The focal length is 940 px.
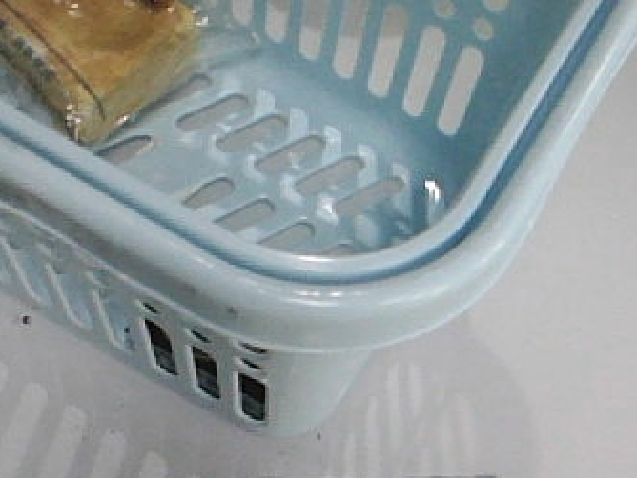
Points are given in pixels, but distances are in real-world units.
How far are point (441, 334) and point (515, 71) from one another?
119 millimetres

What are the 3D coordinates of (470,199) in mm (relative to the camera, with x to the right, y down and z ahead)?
(37, -10, 231)

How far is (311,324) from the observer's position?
21.4cm

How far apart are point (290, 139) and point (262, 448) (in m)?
0.15

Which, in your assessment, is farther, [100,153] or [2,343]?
[100,153]

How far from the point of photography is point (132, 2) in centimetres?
42.2

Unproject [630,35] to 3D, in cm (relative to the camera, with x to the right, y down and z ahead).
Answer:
(8.9, -5.8, 26.9)

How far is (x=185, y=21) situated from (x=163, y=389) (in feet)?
0.54

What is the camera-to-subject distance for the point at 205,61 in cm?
47.7

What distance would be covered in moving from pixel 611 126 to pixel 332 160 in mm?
154

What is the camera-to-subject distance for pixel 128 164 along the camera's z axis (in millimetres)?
441

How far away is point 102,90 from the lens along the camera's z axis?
0.41m

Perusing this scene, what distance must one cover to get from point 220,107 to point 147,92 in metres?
0.04

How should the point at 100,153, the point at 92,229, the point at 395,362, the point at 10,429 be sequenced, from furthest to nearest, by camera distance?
the point at 100,153, the point at 395,362, the point at 10,429, the point at 92,229

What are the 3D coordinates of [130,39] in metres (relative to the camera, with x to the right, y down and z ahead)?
(-0.081, -0.086, 0.418)

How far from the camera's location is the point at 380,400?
399 mm

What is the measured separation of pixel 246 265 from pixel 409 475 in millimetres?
199

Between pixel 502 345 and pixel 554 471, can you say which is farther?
pixel 502 345

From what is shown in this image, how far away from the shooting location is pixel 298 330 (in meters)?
0.22

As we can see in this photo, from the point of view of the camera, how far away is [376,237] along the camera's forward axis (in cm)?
43.4

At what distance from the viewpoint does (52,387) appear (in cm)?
38.7

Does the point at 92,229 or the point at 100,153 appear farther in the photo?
the point at 100,153

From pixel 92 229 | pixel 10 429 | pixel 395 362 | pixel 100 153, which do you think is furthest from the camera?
pixel 100 153
